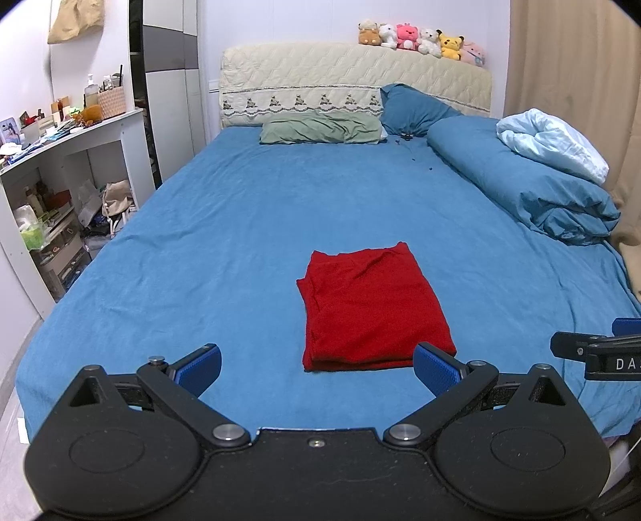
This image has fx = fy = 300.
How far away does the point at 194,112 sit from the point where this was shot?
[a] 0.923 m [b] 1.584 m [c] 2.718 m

[b]

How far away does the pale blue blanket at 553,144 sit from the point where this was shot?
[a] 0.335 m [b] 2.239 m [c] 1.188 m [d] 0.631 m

[d]

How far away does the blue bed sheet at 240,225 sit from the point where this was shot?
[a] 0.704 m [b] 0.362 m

[a]

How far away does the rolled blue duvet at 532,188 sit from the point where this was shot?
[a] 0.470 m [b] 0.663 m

[b]

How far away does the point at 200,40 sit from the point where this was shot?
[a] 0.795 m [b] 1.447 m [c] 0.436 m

[b]

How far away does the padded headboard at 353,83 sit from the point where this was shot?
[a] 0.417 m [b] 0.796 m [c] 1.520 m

[c]

